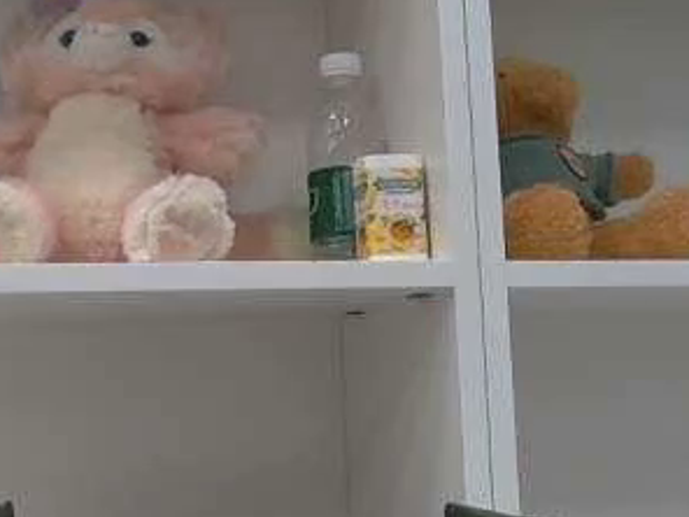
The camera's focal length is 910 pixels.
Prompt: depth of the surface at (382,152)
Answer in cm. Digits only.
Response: 72.8

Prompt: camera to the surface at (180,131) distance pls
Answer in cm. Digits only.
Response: 70.4

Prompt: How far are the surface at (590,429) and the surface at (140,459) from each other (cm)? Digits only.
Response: 42.9

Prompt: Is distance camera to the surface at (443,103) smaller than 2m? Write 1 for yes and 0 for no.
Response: 1

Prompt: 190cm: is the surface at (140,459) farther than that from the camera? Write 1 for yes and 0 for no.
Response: 0

